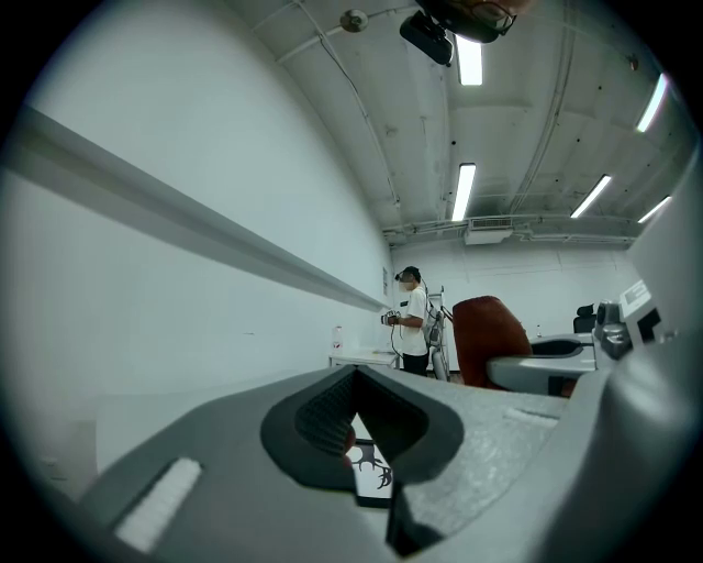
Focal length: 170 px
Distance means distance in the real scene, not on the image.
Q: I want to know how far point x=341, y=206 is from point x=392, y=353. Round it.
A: roughly 1.7 metres
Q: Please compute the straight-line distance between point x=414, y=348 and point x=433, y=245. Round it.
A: roughly 2.9 metres
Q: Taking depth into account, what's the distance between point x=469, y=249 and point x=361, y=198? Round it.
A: roughly 2.7 metres
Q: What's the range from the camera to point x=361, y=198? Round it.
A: roughly 2.3 metres
